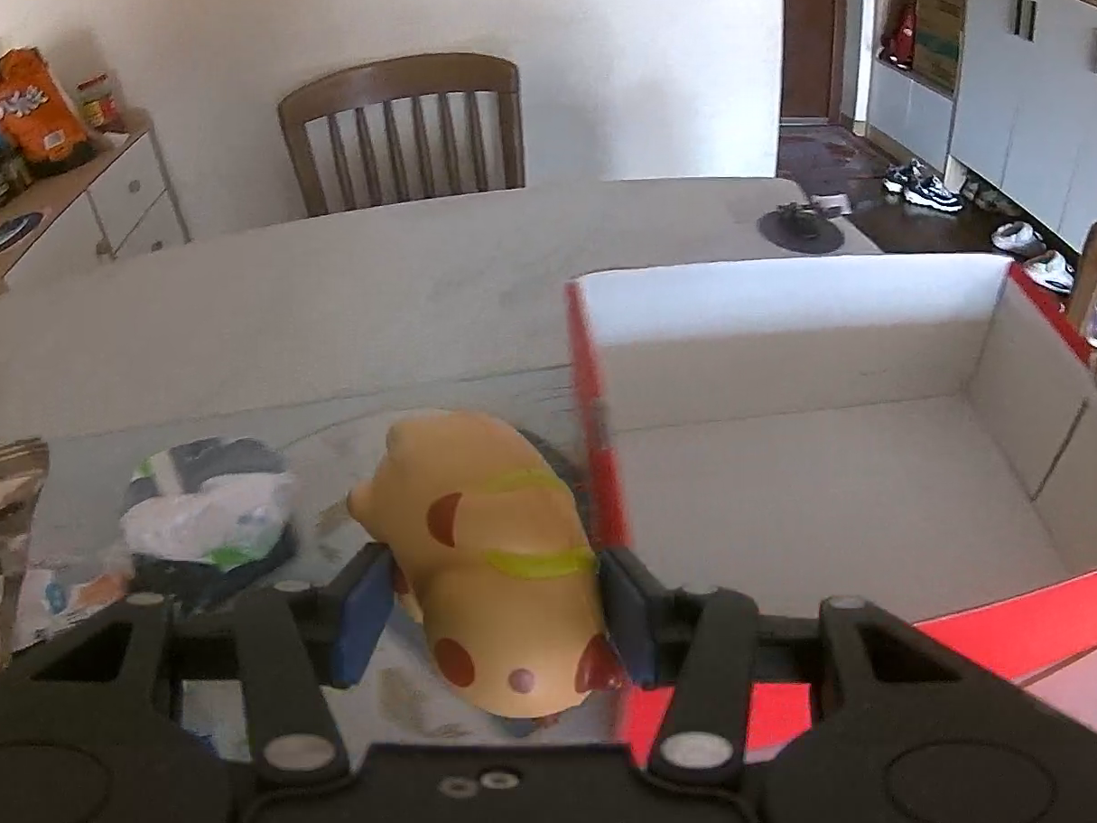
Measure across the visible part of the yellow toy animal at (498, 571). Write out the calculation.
Actual span ≈ 7.0 cm
Opposite edges: (412, 418), (574, 705)
Span in the image = √((574 - 412)² + (705 - 418)²) = 330 px
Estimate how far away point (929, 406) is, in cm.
38.3
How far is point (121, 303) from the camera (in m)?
0.612
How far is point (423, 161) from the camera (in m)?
1.272
